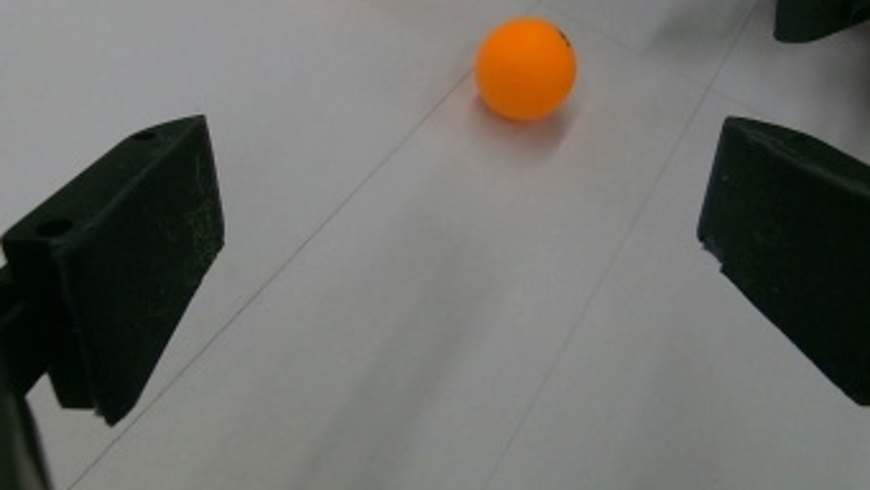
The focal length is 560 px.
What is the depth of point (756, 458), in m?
0.17
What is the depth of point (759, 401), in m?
0.18
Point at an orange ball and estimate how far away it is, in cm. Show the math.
Location: (526, 65)
Edges: (525, 19), (525, 121)
Span in the image = 121 - 19 = 102 px
Real span ~ 3.9 cm
Depth = focal length * real span / span in the image = 560 * 3.9 / 102 = 21.4 cm
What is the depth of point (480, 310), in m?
0.19
